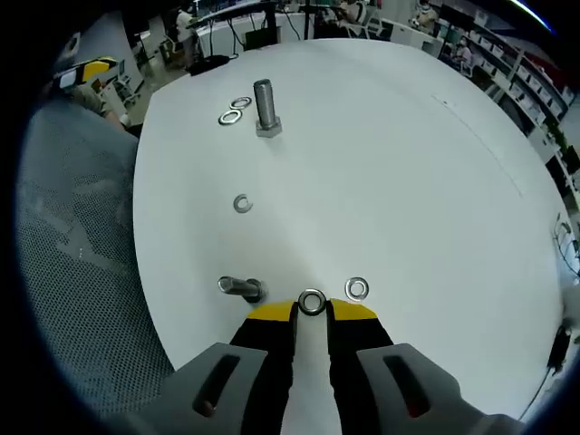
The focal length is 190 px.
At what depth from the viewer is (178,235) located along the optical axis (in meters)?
0.16

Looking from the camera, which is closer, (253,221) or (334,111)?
(253,221)

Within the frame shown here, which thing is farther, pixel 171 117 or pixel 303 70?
pixel 303 70

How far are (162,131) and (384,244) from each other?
1.218ft

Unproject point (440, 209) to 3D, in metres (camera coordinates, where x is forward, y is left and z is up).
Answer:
(0.176, -0.155, 0.007)

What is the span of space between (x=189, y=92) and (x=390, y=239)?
0.46 metres

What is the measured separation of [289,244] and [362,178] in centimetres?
10.1

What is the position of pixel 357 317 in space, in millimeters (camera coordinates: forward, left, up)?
(84, -27, -51)

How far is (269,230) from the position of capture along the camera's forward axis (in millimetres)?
167

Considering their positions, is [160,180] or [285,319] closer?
[285,319]

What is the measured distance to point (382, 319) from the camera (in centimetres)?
13.3

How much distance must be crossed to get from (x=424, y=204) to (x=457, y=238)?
5.7 cm

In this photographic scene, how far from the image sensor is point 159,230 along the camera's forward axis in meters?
0.17

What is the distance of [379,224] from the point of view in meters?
0.17

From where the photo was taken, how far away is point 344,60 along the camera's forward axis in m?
0.35

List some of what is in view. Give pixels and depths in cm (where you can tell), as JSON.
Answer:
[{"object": "threaded stud", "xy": [263, 101], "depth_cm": 17.2}, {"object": "loose washer", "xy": [357, 289], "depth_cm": 14.5}, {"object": "small split ring", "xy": [243, 204]}, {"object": "white table", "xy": [408, 163], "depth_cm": 20.3}, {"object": "steel washer", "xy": [311, 302], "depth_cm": 13.6}]

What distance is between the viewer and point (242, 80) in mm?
302

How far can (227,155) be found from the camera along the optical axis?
0.21 m
